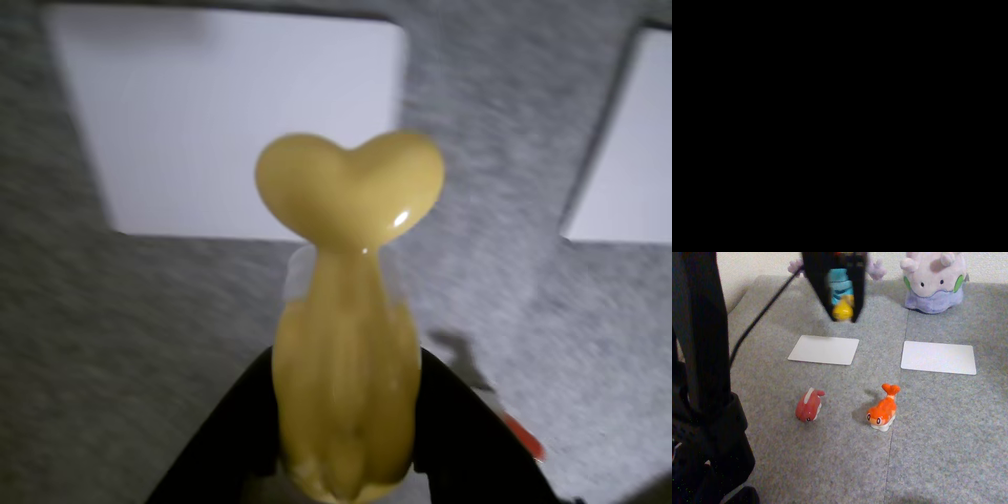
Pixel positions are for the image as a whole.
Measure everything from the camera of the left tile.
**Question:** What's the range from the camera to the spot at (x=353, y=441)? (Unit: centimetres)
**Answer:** 8.9 centimetres

